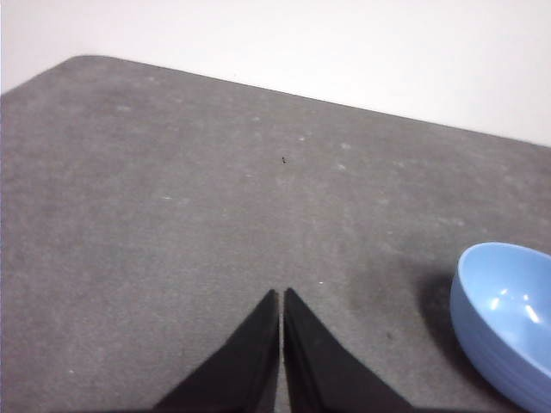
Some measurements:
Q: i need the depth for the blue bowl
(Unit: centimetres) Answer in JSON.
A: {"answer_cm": 31.0}
